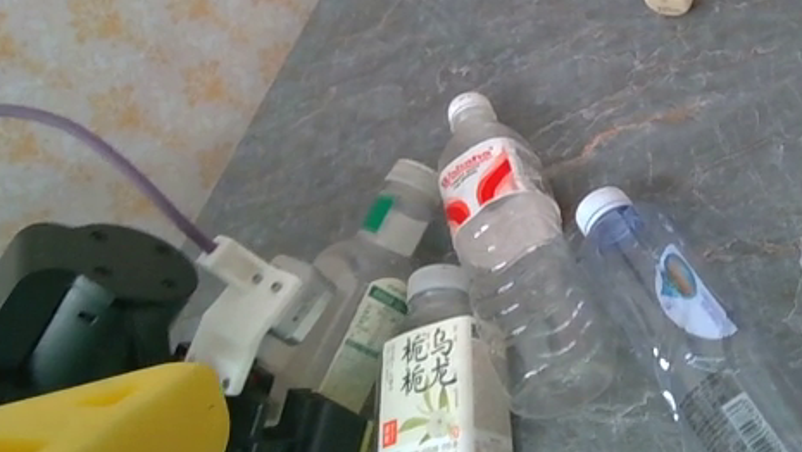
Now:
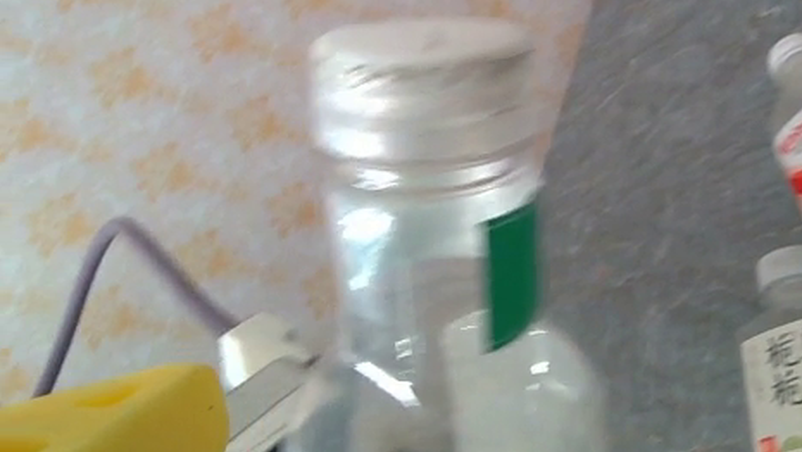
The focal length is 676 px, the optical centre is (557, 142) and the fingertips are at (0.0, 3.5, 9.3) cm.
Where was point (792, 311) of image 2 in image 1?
[429, 317]
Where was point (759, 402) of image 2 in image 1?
[389, 392]
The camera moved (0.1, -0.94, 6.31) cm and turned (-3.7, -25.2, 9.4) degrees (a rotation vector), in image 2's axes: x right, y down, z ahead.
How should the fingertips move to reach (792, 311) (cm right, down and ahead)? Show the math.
Same point in image 1: (429, 317)
Lens distortion: small
With the camera's turn undone = (429, 317) rotated by (3.7, 25.2, -9.4) degrees = (758, 268)
Parallax in y = 268 − 311 = -43 px
Pixels from centre = 268 − 142 = 126 px
Depth = (focal length × move down − pixels from centre × move ahead) / parallax = (676 × (-0.94) − 126 × 6.31) / (-43) = (-635.44 − 795.06) / (-43) = -1430.5 / (-43) = 33.3 cm
Right of the camera = (x − centre x) × depth / focal length = (792 − 557) × 33.3 / 676 = 11.6 cm
Down from the camera = (y − centre y) × depth / focal length = (311 − 142) × 33.3 / 676 = 8.3 cm
Offset = (right, down, depth) − fingertips = (11.6, 8.3, 33.3) − (0.0, 3.5, 9.3) = (11.6, 4.8, 24.0) cm
Between the fingers? no
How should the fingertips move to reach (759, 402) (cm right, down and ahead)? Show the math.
Same point in image 1: (389, 392)
Lens distortion: small
With the camera's turn undone = (389, 392) rotated by (3.7, 25.2, -9.4) degrees = (730, 343)
Parallax in y = 343 − 402 = -59 px
Pixels from centre = 343 − 142 = 201 px
Depth = (focal length × move down − pixels from centre × move ahead) / parallax = (676 × (-0.94) − 201 × 6.31) / (-59) = (-635.44 − 1268.31) / (-59) = -1903.75 / (-59) = 32.3 cm
Right of the camera = (x − centre x) × depth / focal length = (759 − 557) × 32.3 / 676 = 9.7 cm
Down from the camera = (y − centre y) × depth / focal length = (402 − 142) × 32.3 / 676 = 12.4 cm
Offset = (right, down, depth) − fingertips = (9.7, 12.4, 32.3) − (0.0, 3.5, 9.3) = (9.7, 8.9, 23.0) cm
Between the fingers? no
